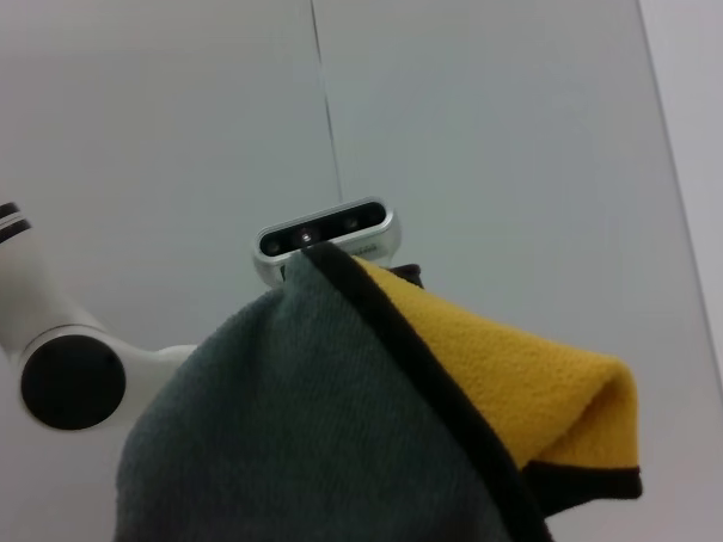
**Question:** What's the straight distance from the spot at column 74, row 410 over to the spot at column 583, row 513 in centimetres? Just the number.
**Answer:** 55.4

**Question:** what is distance of the spot at column 74, row 410 to the camera
In centimetres, please. Just the number.
**Answer:** 41.8

**Question:** The spot at column 473, row 271 — depth in centimetres? Just the number.
**Answer:** 78.7

**Question:** Tell me the distance from the camera to the spot at column 583, row 513. In centimetres, please. Just the number.
**Answer:** 76.2

**Question:** Estimate how far from the lens the spot at column 620, row 220 is. In centimetres, please. Just the number.
**Answer:** 81.5

**Question:** whether the spot at column 657, row 7 is farther from the viewer than the spot at column 46, row 362
**Answer:** Yes.

